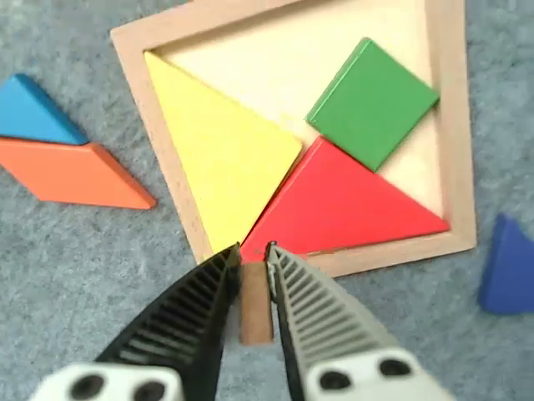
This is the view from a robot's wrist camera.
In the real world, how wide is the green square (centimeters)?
I'd put it at 3.5 centimeters.
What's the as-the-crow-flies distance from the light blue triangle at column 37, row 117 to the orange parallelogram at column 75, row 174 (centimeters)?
Close to 2.5 centimeters.
